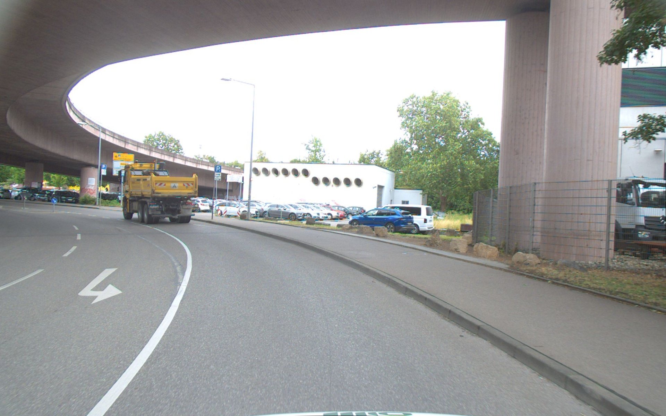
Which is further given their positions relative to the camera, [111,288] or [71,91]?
[71,91]

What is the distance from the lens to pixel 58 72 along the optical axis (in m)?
29.9

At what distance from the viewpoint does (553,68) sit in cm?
1625

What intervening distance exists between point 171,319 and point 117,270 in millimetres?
5750

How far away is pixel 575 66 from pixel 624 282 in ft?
24.5

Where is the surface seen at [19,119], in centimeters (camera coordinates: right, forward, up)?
(-2824, 4961, 723)

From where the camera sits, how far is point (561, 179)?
15.7 m

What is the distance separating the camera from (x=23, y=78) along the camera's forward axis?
31145mm

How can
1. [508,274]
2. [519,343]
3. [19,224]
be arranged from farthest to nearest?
[19,224]
[508,274]
[519,343]

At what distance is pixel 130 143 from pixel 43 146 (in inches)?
520

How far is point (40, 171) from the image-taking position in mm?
70273

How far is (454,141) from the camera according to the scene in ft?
262

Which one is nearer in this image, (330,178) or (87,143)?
(87,143)

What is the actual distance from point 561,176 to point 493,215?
5.30 meters

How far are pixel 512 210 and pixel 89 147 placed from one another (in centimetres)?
6143

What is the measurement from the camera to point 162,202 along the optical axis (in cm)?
3091

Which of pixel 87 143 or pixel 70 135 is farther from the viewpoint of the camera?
pixel 87 143

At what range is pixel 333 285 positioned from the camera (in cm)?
1019

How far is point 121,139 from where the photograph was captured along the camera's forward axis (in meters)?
67.2

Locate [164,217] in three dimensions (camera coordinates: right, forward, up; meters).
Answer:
(-9.42, 30.35, -0.66)

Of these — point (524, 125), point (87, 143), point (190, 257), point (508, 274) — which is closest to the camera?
point (508, 274)

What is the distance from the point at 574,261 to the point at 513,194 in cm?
411

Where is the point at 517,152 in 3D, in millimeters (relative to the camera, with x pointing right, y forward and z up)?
(6698, 20995, 1887)
